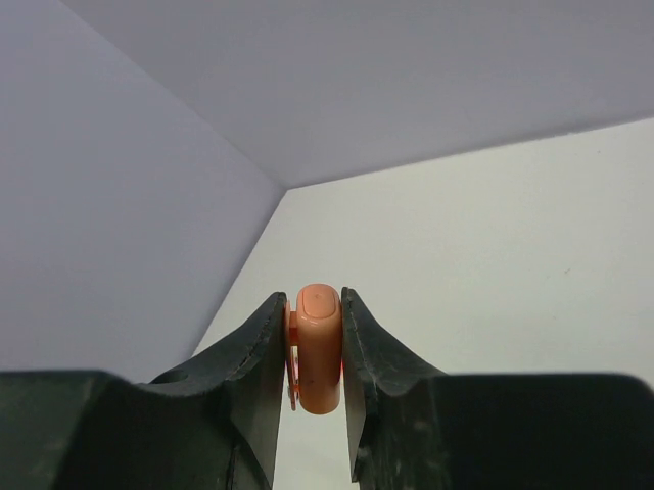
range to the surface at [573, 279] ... 14.8 inches
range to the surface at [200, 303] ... 32.6 inches
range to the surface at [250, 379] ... 3.2 inches
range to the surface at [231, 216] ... 34.5 inches
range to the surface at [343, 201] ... 29.6 inches
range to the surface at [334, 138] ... 27.1 inches
